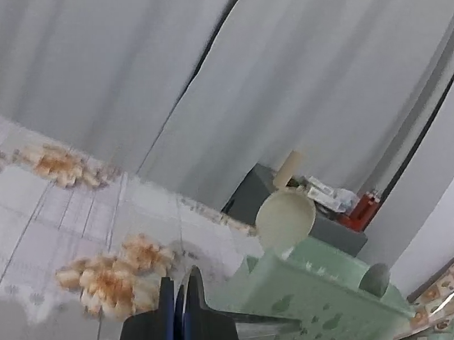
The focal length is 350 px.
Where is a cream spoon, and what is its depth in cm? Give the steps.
Position in the image: (285, 216)
Edges: (262, 246), (306, 195)
Span in the image = sqrt((306 - 262)^2 + (246 - 195)^2) = 67 px
Physical span: about 6.3 cm
Depth = focal length * physical span / span in the image = 350 * 6.3 / 67 = 32.9 cm
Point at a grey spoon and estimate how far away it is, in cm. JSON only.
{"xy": [377, 278], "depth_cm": 27.6}
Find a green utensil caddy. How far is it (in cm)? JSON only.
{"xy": [317, 312], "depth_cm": 27.0}
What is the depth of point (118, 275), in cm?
37.0
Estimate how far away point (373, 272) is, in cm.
28.5
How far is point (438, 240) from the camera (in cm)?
126.3
